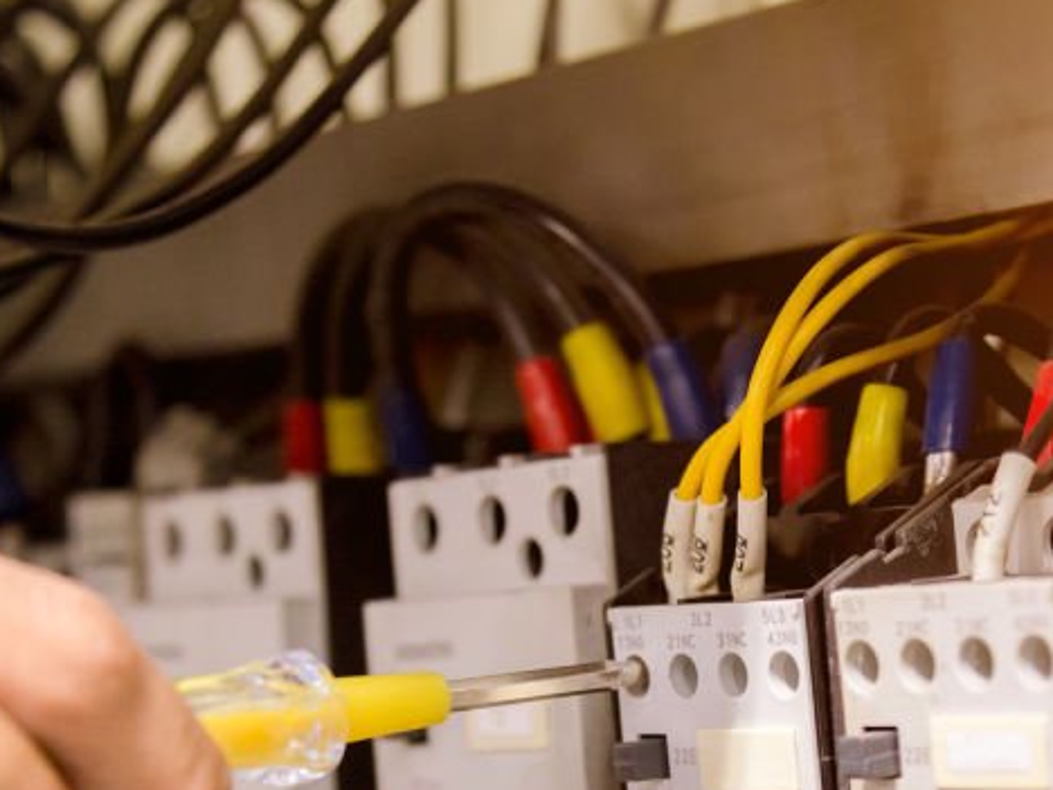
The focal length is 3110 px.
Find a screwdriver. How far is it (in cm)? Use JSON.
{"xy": [356, 710], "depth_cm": 49.0}
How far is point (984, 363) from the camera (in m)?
0.554
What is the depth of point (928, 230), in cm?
57.5
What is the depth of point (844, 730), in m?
0.521
